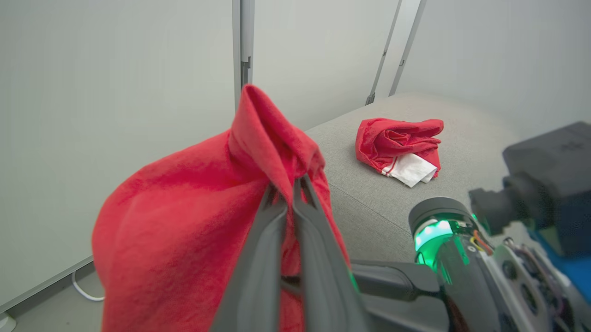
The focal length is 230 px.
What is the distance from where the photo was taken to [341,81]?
1180 millimetres

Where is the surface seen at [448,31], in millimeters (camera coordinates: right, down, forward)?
(789, -655, 1117)

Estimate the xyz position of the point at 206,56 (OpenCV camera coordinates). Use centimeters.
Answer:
(-22.4, -26.4, 57.5)

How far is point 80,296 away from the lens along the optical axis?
539 mm

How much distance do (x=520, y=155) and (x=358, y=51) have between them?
1272mm

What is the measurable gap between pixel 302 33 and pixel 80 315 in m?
1.029

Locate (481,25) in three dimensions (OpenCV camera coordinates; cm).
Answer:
(87.3, -62.6, 100.4)

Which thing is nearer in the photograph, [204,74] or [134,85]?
[134,85]

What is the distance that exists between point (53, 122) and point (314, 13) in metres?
0.797

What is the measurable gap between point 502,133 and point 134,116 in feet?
3.635

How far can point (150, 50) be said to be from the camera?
1.548ft

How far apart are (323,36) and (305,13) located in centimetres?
15.0

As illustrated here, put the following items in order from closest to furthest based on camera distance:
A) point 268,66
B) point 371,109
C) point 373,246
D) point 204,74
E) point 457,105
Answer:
point 373,246, point 204,74, point 268,66, point 371,109, point 457,105

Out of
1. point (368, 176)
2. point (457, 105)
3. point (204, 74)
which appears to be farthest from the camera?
point (457, 105)

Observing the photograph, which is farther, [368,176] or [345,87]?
[345,87]

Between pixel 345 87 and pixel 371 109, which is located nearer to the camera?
pixel 371 109

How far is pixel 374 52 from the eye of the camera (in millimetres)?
1318

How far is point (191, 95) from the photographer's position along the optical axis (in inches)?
23.20

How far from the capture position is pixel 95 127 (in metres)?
0.453

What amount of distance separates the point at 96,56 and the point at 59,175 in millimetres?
251

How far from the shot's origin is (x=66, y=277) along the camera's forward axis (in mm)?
570

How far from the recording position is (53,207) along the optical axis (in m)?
0.447

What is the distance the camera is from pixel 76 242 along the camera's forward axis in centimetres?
51.2
